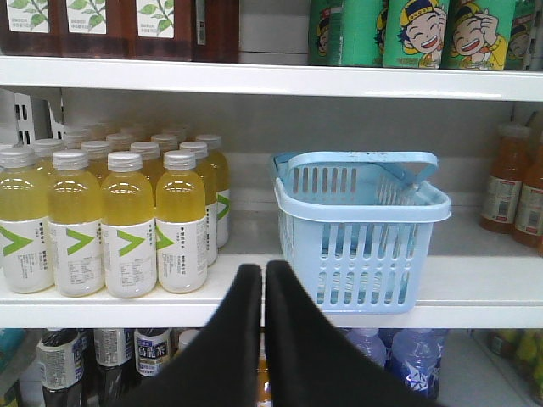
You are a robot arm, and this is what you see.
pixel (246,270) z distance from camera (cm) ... 11
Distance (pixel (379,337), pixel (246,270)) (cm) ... 67
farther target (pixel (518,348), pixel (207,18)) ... pixel (518,348)
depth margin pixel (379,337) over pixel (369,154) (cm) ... 25
